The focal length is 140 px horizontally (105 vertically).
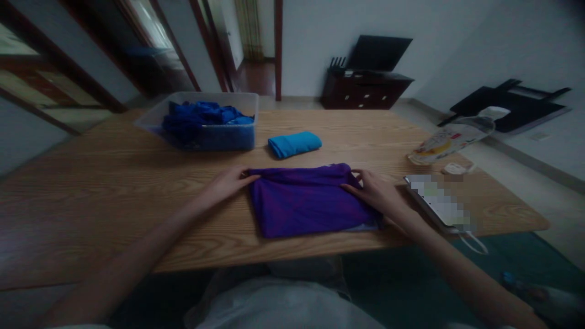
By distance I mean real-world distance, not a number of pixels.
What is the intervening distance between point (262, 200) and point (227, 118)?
33.6cm

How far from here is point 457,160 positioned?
49.4 cm

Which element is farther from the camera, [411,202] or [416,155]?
[416,155]

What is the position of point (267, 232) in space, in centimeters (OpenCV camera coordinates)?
(-4.5, 19.4, 29.5)

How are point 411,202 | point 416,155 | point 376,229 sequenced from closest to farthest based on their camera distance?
point 376,229, point 411,202, point 416,155

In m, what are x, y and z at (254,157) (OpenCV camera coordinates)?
(-0.117, -0.028, 0.467)

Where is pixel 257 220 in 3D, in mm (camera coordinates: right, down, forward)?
(-69, 168, 309)

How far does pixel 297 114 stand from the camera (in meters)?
0.707

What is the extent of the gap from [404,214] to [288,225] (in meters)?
0.238

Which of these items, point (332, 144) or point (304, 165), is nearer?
point (304, 165)

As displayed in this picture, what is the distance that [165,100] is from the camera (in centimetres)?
45.0

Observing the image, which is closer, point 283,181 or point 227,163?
point 283,181

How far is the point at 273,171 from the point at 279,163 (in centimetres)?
9.3

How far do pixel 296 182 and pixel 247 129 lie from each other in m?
0.233

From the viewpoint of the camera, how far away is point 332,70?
192.1 cm

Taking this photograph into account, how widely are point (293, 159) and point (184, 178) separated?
325 mm

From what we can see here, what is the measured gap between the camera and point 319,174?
0.389 metres

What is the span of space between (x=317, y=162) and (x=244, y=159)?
23.9 cm

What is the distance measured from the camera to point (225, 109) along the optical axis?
1.550ft

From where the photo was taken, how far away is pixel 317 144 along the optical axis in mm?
500

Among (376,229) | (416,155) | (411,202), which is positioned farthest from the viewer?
(416,155)

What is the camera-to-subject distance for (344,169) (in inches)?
16.43

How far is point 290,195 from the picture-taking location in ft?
1.142
